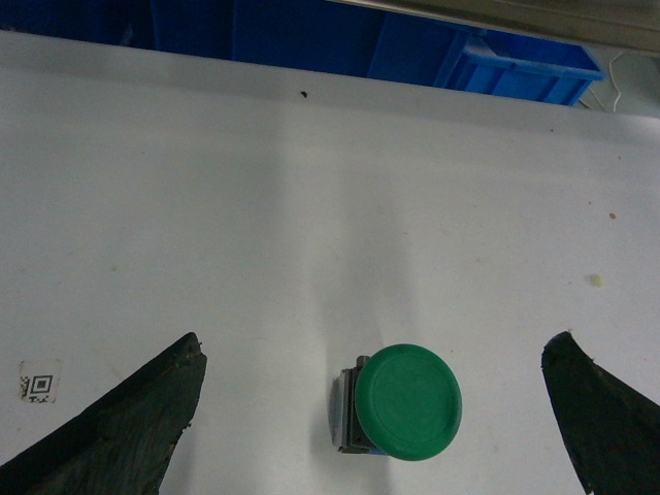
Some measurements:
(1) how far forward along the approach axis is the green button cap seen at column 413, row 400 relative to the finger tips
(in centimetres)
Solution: 2.0 cm.
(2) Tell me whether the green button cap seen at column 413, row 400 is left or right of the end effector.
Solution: Right.
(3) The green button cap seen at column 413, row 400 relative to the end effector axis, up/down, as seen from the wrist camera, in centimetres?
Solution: Down: 4.1 cm.
